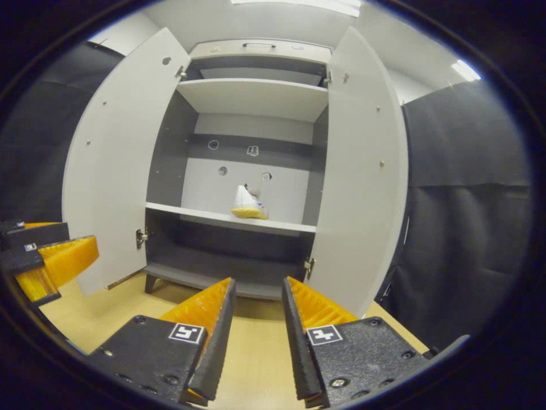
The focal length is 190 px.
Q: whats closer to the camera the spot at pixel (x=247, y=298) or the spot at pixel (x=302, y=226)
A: spot at pixel (x=302, y=226)
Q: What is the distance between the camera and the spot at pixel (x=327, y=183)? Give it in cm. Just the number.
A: 34.6
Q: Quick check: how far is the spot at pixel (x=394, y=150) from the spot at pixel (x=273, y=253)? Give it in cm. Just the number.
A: 55.1
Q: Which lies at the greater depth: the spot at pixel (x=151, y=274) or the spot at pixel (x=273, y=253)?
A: spot at pixel (x=273, y=253)
